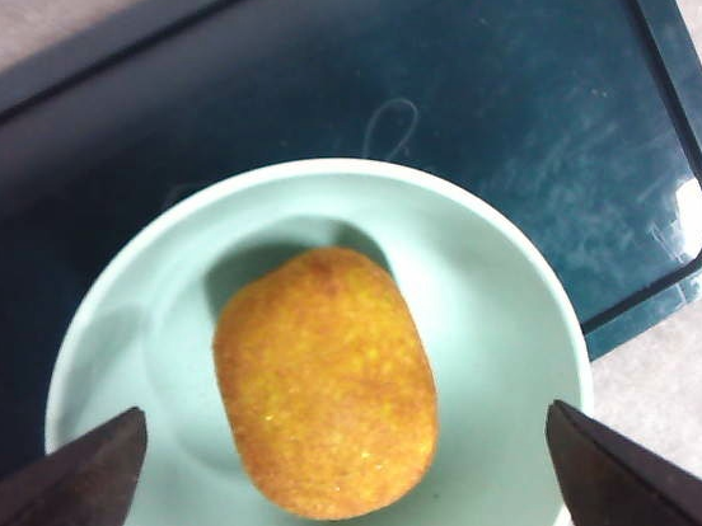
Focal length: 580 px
> how far is the yellow-brown fruit away from the gripper tips
No need to be exact. Tell me briefly.
20 millimetres from the fingertips.
